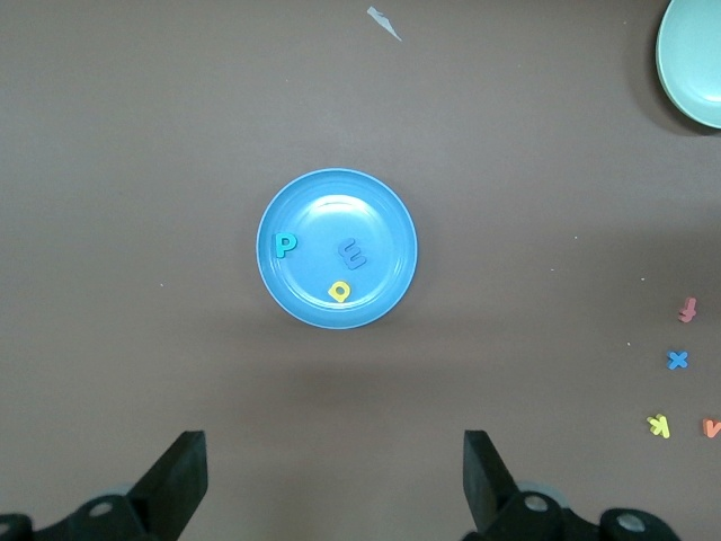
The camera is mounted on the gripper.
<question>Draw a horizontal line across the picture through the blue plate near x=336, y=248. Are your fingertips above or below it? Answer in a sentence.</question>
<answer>The fingertips appear below the blue plate near x=336, y=248 in the picture.</answer>
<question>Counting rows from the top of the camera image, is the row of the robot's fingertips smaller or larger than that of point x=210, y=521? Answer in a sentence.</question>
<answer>The row number is smaller for the robot's fingertips.</answer>
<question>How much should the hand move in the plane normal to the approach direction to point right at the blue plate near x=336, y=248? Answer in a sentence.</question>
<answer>Move 0.025m left and 0.062m up.</answer>
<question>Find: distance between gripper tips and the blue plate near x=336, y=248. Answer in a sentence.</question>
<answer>I'd put it at 0.402m.</answer>
